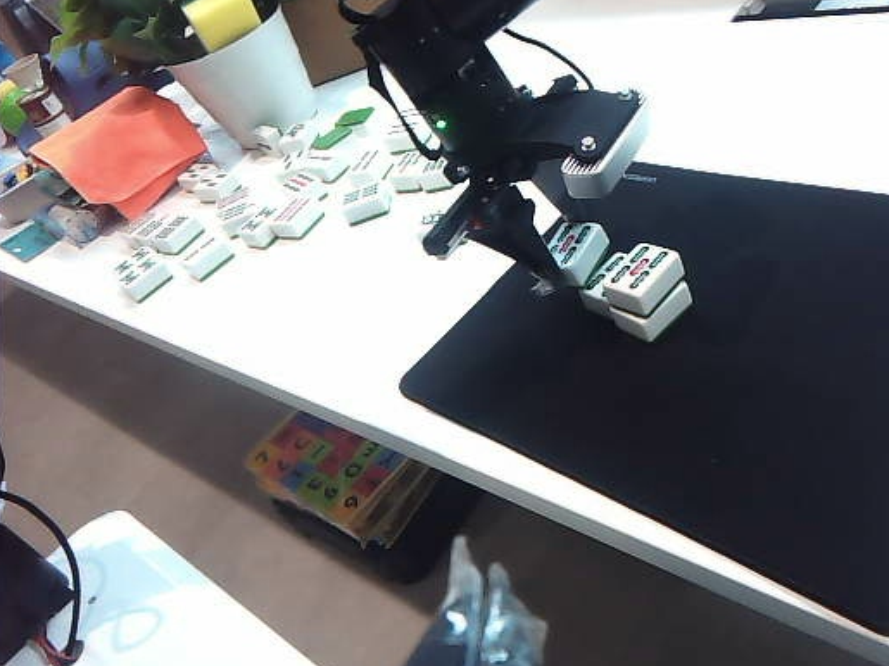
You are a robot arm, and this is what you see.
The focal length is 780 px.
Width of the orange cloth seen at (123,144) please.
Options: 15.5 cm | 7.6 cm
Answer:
15.5 cm
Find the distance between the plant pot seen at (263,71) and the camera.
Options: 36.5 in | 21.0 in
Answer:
36.5 in
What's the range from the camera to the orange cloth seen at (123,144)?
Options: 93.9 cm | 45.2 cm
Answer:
93.9 cm
